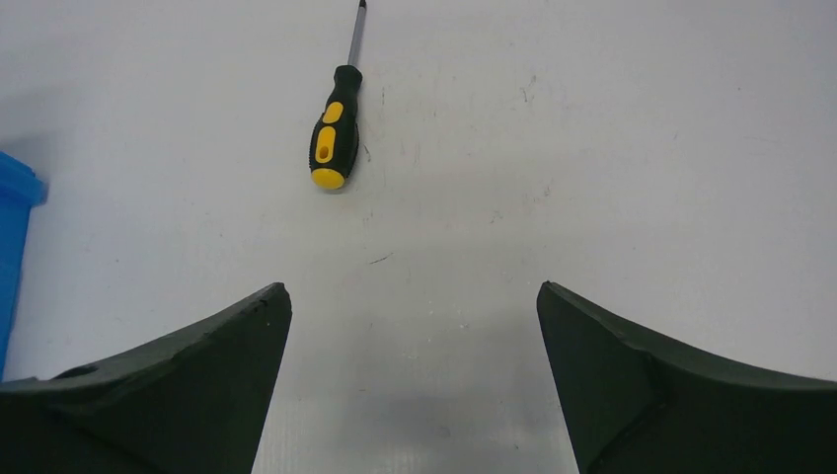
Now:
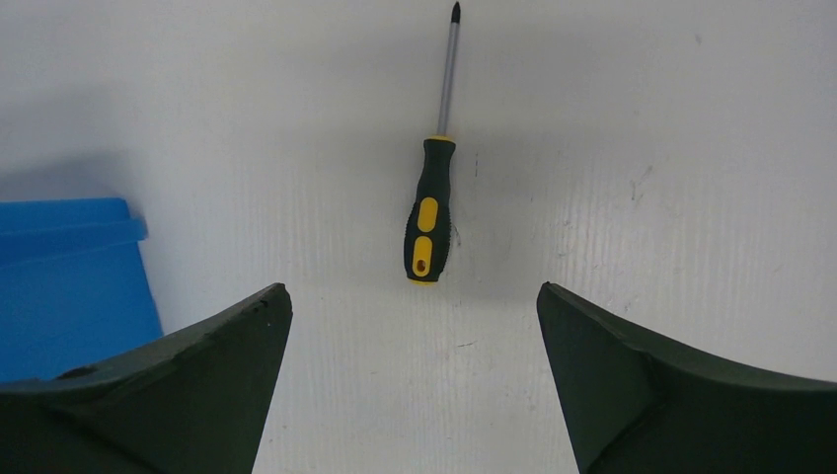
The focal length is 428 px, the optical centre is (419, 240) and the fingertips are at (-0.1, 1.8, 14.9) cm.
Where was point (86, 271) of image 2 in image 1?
out of view
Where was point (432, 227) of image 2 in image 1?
[336, 120]
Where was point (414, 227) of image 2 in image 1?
[319, 124]
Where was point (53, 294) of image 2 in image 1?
out of view
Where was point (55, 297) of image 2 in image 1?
out of view
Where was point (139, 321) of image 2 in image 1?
[2, 289]
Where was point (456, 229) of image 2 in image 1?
[365, 147]
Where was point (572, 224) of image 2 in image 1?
[476, 127]
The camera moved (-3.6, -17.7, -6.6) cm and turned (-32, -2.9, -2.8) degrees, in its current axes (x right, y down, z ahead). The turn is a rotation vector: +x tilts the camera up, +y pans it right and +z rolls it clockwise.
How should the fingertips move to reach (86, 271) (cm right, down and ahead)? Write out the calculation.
Same point in image 1: out of view, so can't triangulate
Depth by eye ≈ 25.3 cm
Right of the camera ≈ -20.0 cm
Down from the camera ≈ 1.8 cm
Offset = (right, down, depth) − fingertips = (-20.0, 1.8, 25.3) − (-0.1, 1.8, 14.9) = (-19.9, 0.0, 10.4) cm
Would closing now pinch that exact spot? no
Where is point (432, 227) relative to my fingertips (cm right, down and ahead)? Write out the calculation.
Same point in image 1: (336, 120)
Lens distortion: small
Without the rotation = (336, 120) rotated by (32, 2.9, 2.8) degrees = (344, -232)
Parallax in y = -232 − 227 = -459 px
Pixels from centre = -232 − 240 = -472 px
Depth = (focal length × move down − pixels from centre × move ahead) ÷ parallax = (428 × (-17.7) − (-472) × (-6.6)) ÷ (-459) = (-7575.6 − 3115.2) ÷ (-459) = -10690.8 ÷ (-459) = 23.3 cm
Right of the camera = (x − centre x) × depth ÷ focal length = (432 − 419) × 23.3 ÷ 428 = 0.7 cm
Down from the camera = (y − centre y) × depth ÷ focal length = (227 − 240) × 23.3 ÷ 428 = -0.7 cm
Offset = (right, down, depth) − fingertips = (0.7, -0.7, 23.3) − (-0.1, 1.8, 14.9) = (0.8, -2.5, 8.4) cm
Would closing now pinch that exact spot? no
